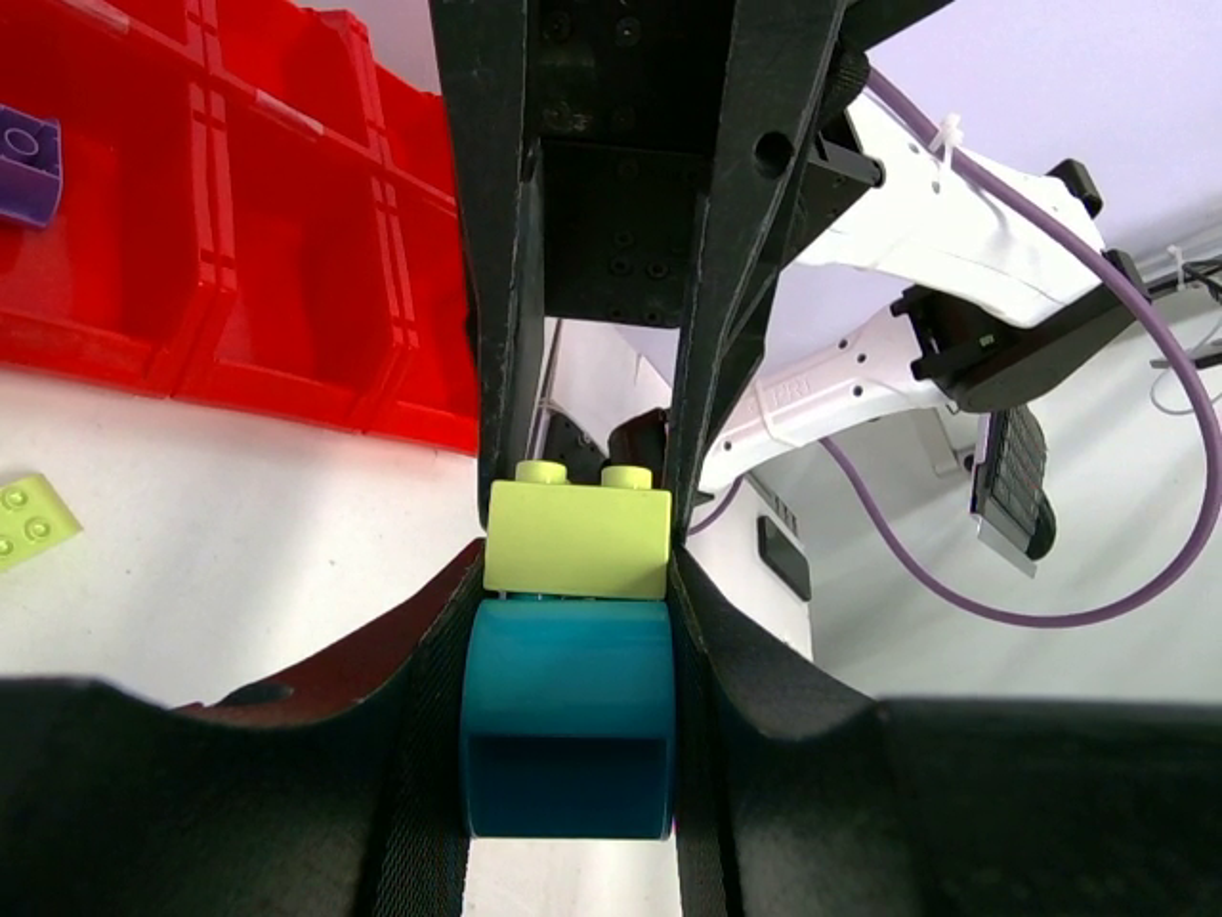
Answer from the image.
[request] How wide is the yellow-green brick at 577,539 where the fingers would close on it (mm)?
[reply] 18 mm, roughly.
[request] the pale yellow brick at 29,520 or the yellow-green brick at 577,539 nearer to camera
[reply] The nearer one is the yellow-green brick.
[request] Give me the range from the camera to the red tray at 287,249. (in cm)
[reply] Looks like 51.7 cm.
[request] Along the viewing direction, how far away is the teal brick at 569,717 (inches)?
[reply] Approximately 4.1 in.
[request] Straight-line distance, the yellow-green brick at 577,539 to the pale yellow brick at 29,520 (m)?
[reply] Just about 0.319 m.
